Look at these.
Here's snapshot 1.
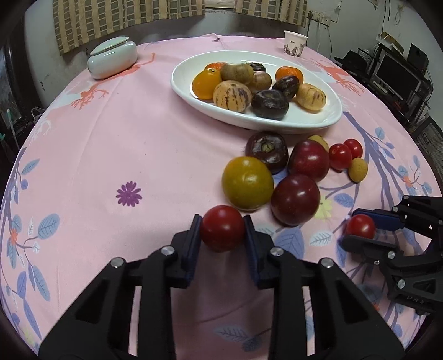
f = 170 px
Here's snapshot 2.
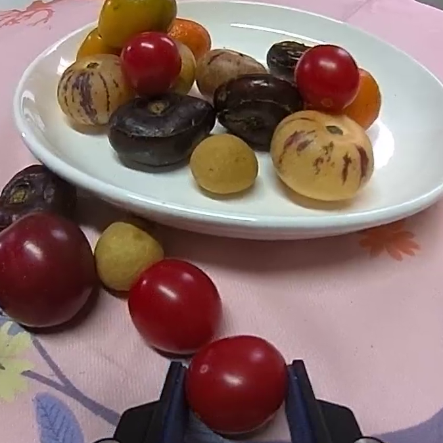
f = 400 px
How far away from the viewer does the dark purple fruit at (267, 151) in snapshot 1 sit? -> 14.8 centimeters.
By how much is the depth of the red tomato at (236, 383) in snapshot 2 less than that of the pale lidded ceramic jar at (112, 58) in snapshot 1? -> 15.1 centimeters.
